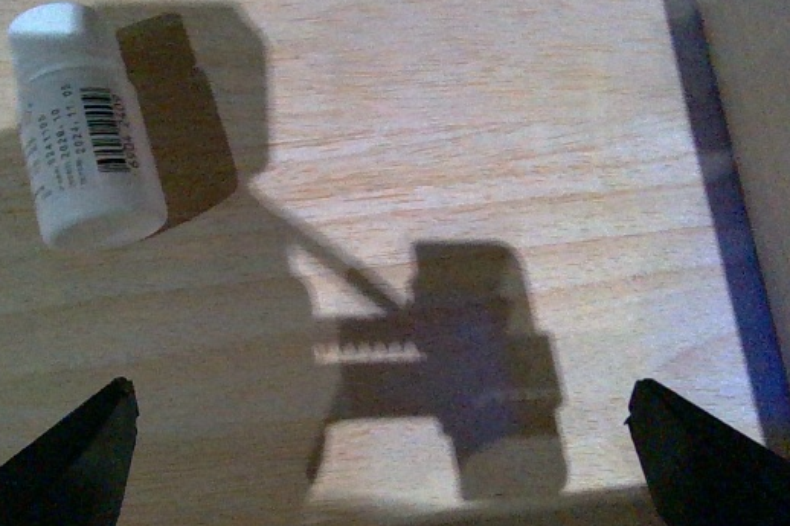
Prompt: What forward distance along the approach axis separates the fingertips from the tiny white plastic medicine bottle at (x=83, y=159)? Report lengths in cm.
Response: 5 centimetres

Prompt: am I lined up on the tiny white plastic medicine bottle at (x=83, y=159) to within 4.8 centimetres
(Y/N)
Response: N

